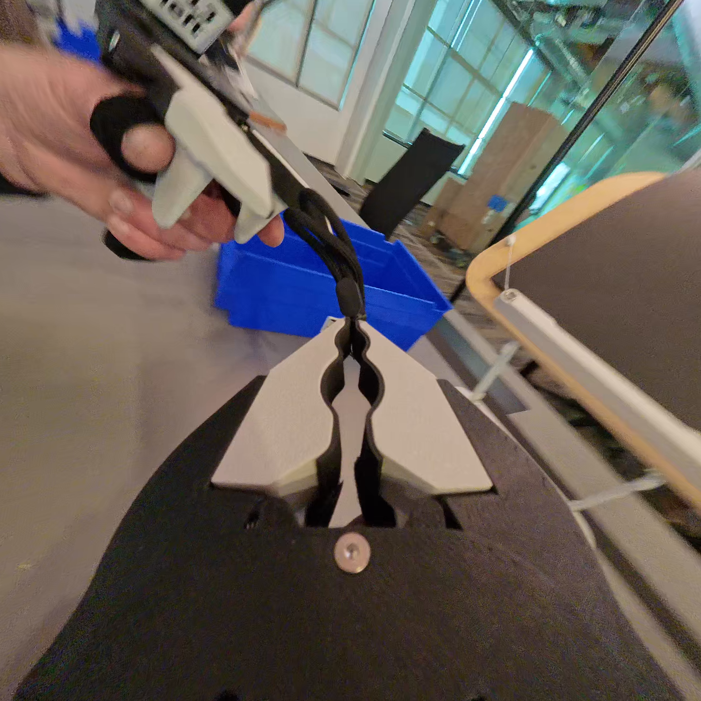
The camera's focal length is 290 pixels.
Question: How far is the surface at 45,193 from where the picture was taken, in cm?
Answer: Roughly 19.4 centimetres.

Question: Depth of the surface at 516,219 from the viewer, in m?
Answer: Roughly 1.610 metres.

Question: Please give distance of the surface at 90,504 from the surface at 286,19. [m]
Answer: Roughly 5.407 metres.

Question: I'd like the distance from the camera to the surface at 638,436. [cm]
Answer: Roughly 20.5 centimetres.

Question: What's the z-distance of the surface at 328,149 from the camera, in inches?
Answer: Roughly 187.8 inches.

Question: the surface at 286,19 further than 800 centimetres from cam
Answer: No.

